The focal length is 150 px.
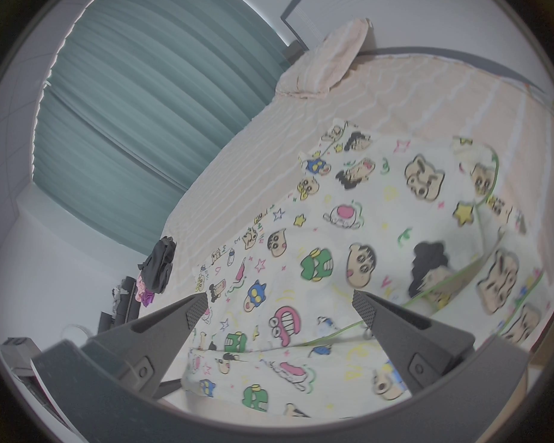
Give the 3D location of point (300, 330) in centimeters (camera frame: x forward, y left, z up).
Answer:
(16.3, -2.8, -13.2)

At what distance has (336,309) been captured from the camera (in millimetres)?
149

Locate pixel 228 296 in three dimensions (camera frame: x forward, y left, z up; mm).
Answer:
(279, 94, -148)

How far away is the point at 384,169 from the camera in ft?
0.59

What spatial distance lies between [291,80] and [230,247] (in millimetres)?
835

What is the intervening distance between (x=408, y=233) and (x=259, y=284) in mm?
223

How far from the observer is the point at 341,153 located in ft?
0.82

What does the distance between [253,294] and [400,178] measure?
27.6cm

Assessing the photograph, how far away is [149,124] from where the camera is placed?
1.01 metres

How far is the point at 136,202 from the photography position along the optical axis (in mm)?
1432

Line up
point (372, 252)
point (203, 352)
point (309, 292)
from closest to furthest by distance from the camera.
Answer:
point (372, 252)
point (309, 292)
point (203, 352)

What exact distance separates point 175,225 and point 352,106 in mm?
1136

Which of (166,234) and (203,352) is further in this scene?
(166,234)

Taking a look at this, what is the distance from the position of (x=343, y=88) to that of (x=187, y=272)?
31.69 inches

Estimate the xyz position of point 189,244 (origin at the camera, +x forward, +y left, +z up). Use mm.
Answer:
(575, 357, -95)

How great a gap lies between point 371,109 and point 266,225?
1.149 ft

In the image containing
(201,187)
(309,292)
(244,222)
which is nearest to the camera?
(309,292)

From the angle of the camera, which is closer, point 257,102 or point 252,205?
point 252,205

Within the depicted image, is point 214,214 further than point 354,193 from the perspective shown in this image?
Yes

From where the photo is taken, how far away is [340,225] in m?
0.20

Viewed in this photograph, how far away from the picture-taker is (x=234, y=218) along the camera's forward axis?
1.358 feet

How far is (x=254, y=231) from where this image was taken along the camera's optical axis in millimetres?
320

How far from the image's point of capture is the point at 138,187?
1343 millimetres
